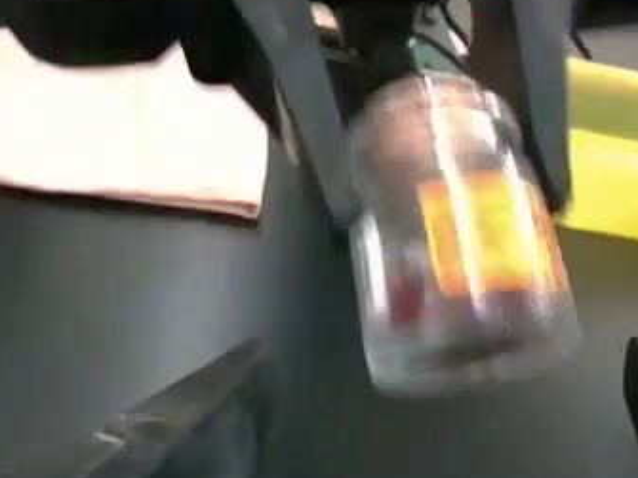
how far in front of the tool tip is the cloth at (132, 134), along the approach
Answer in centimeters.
~32.0 cm
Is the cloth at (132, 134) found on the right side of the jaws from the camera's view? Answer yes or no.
no
